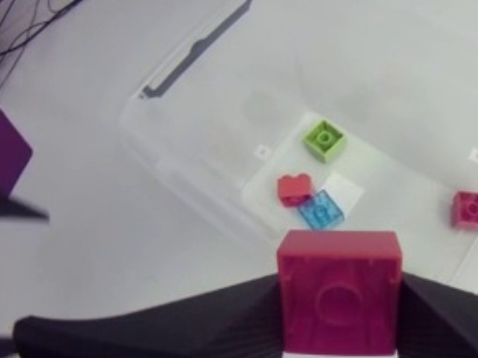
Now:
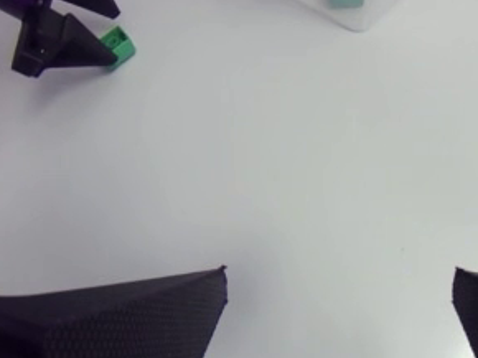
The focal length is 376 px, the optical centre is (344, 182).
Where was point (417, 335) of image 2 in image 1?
out of view
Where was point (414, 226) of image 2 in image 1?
out of view
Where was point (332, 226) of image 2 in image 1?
out of view
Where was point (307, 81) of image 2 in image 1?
out of view
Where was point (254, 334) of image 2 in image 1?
out of view
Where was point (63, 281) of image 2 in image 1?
out of view
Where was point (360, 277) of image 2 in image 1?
out of view
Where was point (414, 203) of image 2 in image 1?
out of view
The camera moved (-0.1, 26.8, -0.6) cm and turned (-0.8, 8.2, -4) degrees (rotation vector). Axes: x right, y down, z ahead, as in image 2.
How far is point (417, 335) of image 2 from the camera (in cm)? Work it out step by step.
Same point in image 1: out of view, so can't triangulate
Depth ≈ 23.5 cm
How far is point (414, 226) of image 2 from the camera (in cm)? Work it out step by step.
Same point in image 1: out of view, so can't triangulate
Depth ≈ 26.5 cm
